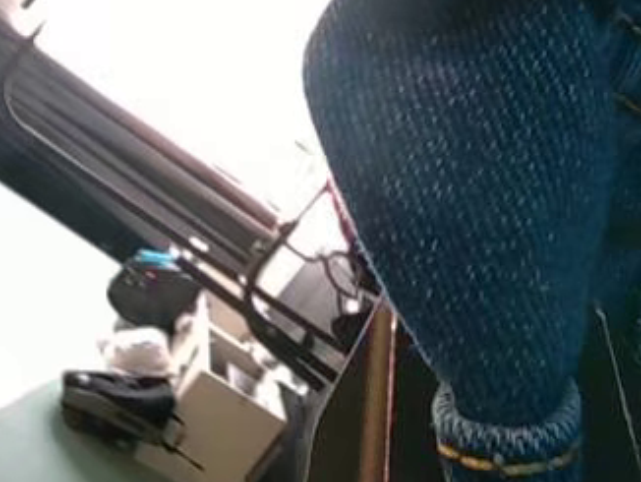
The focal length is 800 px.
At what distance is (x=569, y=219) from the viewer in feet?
0.196

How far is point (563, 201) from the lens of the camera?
59 millimetres

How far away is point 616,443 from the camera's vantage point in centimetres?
6.7

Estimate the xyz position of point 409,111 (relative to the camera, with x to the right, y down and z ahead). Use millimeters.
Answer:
(7, -10, 62)

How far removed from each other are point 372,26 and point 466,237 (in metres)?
0.018

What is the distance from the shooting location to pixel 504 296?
6.0 cm

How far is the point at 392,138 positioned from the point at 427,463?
0.027 metres

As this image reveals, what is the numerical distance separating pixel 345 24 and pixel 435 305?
0.077 feet

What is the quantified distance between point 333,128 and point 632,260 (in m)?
0.064

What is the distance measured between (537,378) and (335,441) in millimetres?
20

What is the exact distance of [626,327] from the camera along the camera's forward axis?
0.114 m

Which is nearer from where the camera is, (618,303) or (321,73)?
(321,73)

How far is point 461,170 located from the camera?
0.060 metres

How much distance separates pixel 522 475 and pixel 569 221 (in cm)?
2.0

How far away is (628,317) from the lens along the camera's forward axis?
113mm

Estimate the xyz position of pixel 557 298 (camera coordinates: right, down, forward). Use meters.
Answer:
(0.018, 0.004, 0.060)

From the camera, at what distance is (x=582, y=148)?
0.059m

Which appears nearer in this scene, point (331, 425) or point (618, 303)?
point (331, 425)

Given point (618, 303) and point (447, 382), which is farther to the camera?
point (618, 303)

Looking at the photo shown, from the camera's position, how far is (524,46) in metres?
0.058

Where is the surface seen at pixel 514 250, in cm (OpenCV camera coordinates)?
(1.5, 0.1, 6.0)
